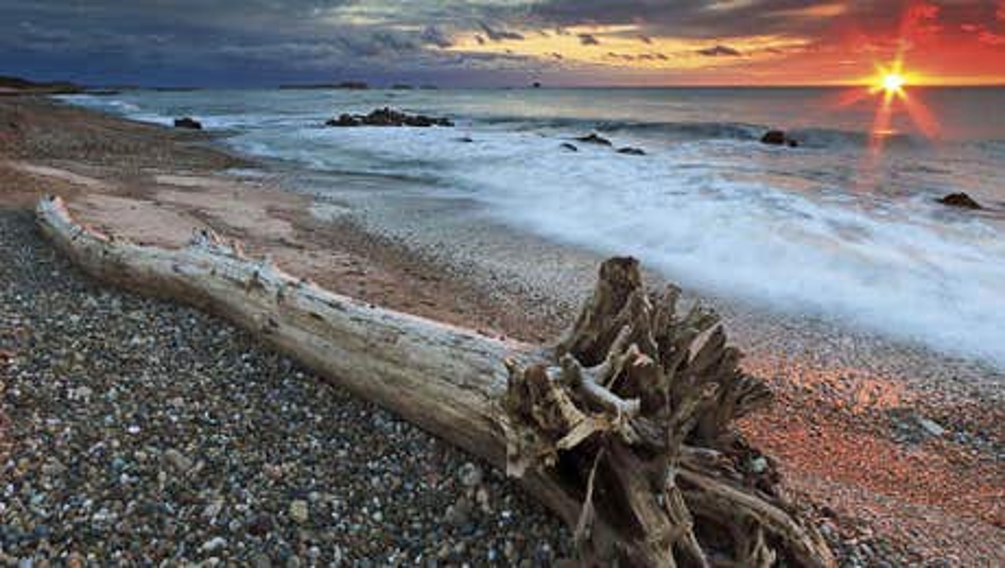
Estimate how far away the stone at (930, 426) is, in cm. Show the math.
Edge pixels: (916, 417), (943, 434)
Physical size ≈ 21.1 cm
Apparent size = √((943 − 916)² + (434 − 417)²) = 32 px
Focal length ≈ 640 px
Depth = focal length × physical size / apparent size = 640 × 21.1 / 32 = 422.0 cm
